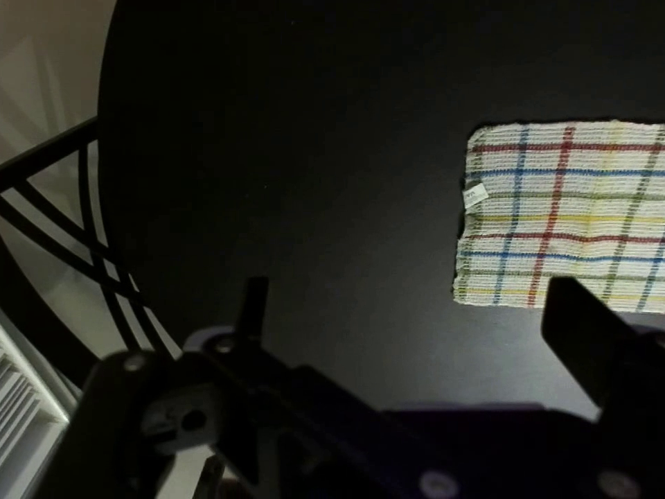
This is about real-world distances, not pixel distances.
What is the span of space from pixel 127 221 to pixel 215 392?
0.64 m

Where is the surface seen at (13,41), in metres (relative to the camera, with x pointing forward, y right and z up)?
(0.772, -0.493, 0.321)

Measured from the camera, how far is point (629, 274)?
620 millimetres

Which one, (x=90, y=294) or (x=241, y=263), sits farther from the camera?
(x=90, y=294)

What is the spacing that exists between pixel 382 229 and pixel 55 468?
57.1 centimetres

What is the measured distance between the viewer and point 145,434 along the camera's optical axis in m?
0.09

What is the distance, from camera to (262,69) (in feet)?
1.80

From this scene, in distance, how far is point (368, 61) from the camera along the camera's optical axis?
52.6cm

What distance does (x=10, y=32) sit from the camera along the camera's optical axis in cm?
76.7

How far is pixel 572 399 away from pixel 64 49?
999 millimetres

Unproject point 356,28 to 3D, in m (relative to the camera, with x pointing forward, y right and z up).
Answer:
(0.511, 0.024, 0.222)

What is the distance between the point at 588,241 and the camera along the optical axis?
601mm

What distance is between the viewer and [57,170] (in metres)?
0.78

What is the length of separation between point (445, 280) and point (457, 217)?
0.10m

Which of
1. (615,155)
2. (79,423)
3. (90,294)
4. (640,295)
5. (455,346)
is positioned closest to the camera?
(79,423)

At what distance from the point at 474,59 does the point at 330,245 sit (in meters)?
0.28

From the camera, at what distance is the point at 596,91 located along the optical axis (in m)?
0.51

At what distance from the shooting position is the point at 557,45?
1.618 ft

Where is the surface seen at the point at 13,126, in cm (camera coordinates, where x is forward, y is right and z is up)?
(76.2, -48.7, 18.8)

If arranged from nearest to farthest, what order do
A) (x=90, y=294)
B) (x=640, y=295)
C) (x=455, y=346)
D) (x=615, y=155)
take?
(x=615, y=155) → (x=640, y=295) → (x=455, y=346) → (x=90, y=294)

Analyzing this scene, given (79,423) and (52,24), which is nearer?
(79,423)

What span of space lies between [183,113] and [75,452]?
55.9 cm

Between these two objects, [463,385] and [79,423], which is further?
[463,385]
